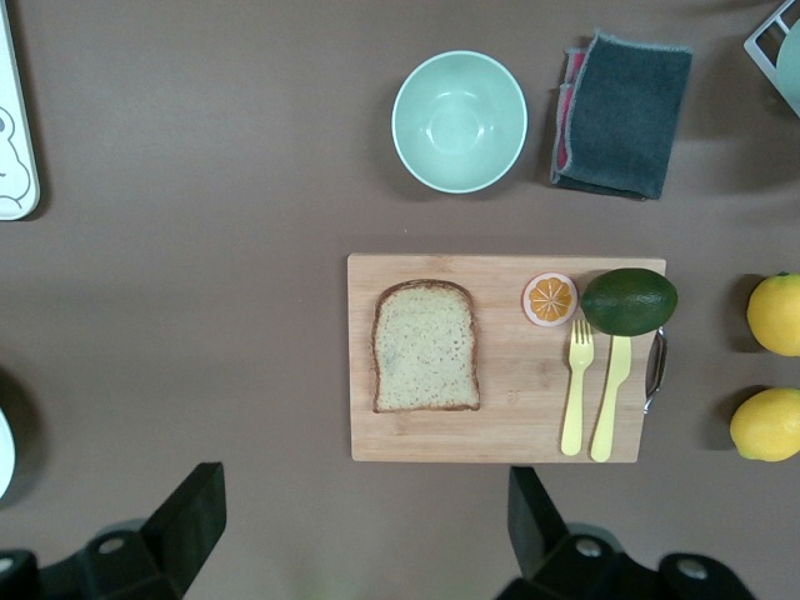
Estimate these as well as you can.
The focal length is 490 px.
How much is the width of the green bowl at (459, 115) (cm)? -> roughly 11.9 cm
